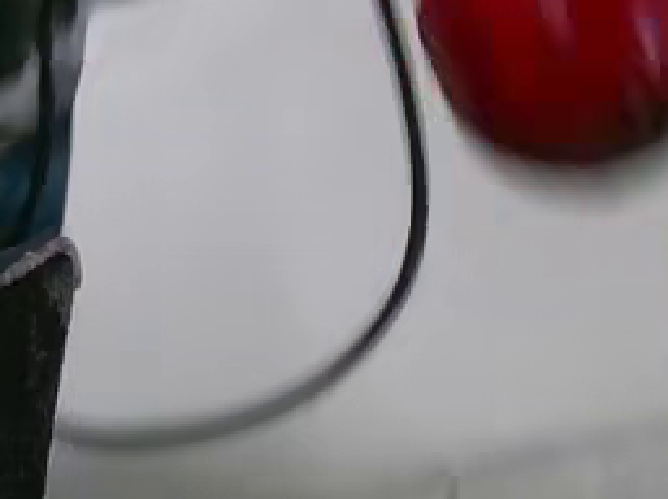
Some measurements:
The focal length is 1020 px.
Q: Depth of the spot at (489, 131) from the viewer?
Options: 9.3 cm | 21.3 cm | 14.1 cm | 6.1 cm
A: 9.3 cm
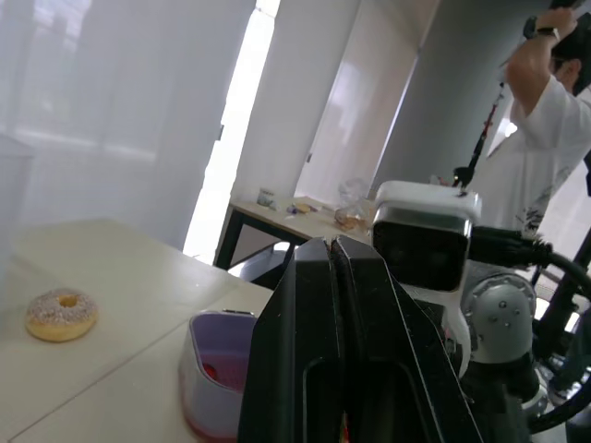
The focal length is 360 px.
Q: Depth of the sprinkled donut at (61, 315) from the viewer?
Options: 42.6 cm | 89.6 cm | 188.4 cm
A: 42.6 cm
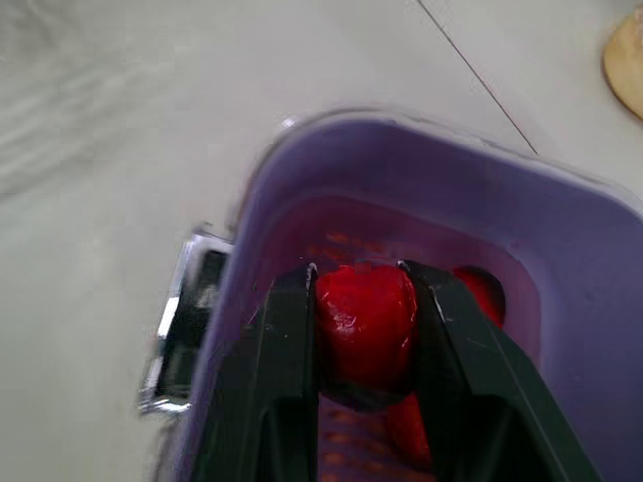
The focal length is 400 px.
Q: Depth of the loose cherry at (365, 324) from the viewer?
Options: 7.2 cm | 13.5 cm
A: 7.2 cm
